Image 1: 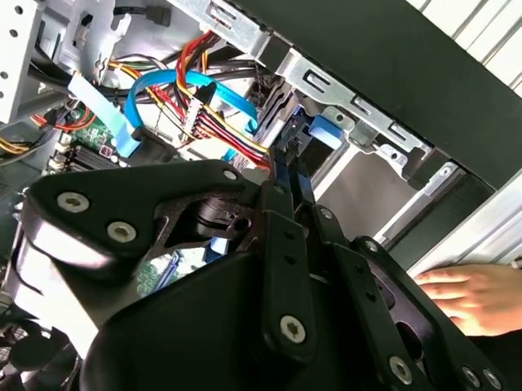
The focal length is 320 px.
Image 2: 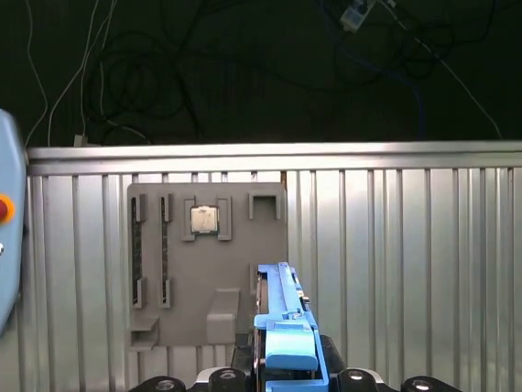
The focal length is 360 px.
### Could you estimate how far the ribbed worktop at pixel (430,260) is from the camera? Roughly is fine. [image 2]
about 49 centimeters

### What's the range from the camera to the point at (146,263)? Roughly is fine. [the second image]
about 47 centimeters

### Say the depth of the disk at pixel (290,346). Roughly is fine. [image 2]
about 12 centimeters

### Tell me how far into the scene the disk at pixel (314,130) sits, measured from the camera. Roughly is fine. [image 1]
about 16 centimeters

